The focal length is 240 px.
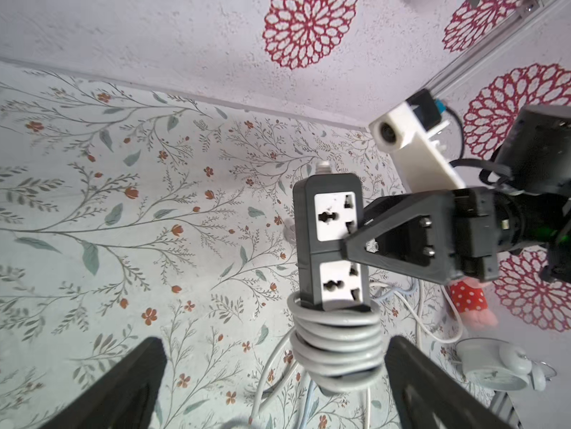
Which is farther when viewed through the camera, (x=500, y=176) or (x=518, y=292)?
(x=518, y=292)

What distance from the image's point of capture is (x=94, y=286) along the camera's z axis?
25.8cm

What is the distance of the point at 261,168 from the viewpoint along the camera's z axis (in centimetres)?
44.0

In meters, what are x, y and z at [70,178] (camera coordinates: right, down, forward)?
(-0.257, -0.041, 0.280)

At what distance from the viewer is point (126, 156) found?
0.322m

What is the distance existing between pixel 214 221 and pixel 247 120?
21.4 centimetres

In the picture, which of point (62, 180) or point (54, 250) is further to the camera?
point (62, 180)

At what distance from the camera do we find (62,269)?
249mm

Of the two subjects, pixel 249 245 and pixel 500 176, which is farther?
pixel 249 245

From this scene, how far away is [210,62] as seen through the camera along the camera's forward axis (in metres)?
0.408

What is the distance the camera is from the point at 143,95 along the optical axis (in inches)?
14.49

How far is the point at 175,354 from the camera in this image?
27.6 centimetres

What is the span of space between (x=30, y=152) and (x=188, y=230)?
193 mm

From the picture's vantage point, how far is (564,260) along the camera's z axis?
19.7cm

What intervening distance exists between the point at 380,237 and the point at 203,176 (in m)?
0.275

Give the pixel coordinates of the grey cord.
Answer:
[337, 345]

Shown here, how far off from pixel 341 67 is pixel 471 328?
65.4 cm

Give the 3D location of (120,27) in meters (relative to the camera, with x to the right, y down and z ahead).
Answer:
(-0.223, -0.237, 0.317)
